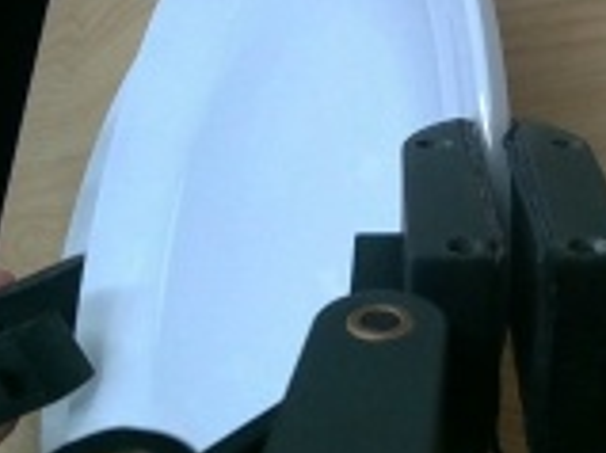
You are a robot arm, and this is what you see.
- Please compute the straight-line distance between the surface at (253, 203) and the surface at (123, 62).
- around 0.193 m
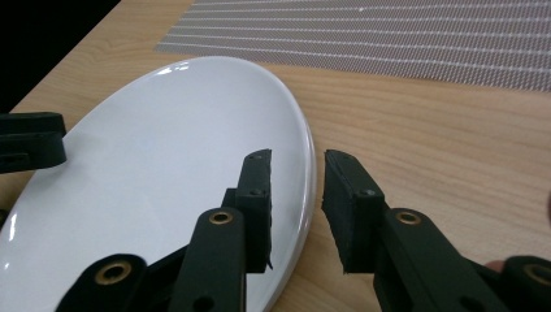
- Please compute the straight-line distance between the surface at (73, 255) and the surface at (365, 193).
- around 0.185 m
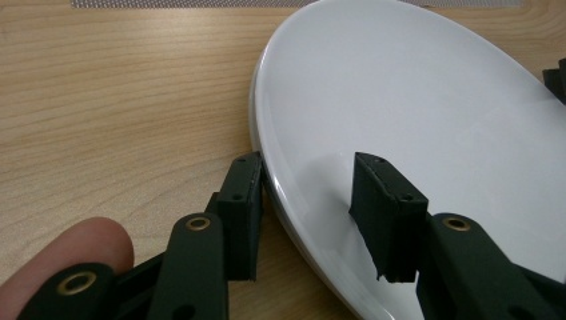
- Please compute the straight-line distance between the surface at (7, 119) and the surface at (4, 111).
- around 0.004 m
